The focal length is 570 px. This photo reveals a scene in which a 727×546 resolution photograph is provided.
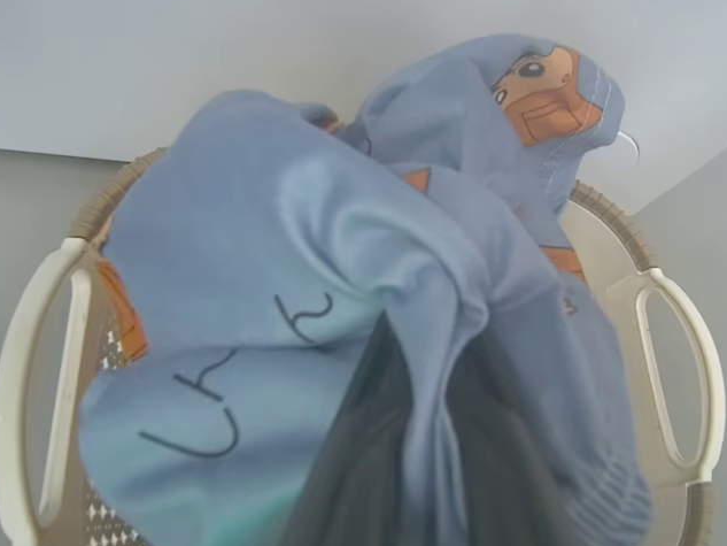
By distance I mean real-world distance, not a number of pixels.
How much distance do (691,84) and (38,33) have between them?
0.319 metres

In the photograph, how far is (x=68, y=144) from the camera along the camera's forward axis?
1.101ft

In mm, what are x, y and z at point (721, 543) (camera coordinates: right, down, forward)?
(266, 204, 408)

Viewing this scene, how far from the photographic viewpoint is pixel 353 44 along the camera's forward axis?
0.843 ft

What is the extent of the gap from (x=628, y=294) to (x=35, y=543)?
27.5cm

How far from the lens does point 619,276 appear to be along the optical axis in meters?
0.296

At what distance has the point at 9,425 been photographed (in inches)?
8.20

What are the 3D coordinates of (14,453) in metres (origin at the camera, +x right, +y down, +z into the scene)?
(-0.114, 0.059, 0.207)

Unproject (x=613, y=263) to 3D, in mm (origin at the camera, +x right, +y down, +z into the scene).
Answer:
(135, -4, 295)

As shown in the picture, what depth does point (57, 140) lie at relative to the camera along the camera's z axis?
0.331 m

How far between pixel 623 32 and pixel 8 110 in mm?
309

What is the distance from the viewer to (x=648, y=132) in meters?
0.329

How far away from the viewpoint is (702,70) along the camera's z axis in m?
0.271

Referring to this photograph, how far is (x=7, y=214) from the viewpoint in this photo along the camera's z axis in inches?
14.79

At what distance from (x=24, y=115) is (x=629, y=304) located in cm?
33.1

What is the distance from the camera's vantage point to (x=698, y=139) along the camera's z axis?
338mm
